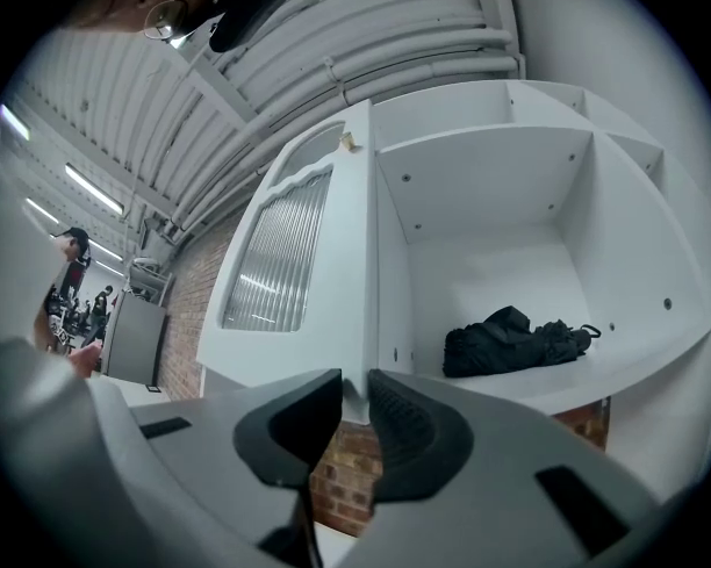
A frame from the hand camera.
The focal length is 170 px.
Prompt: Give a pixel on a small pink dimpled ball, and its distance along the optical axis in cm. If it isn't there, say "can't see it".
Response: can't see it

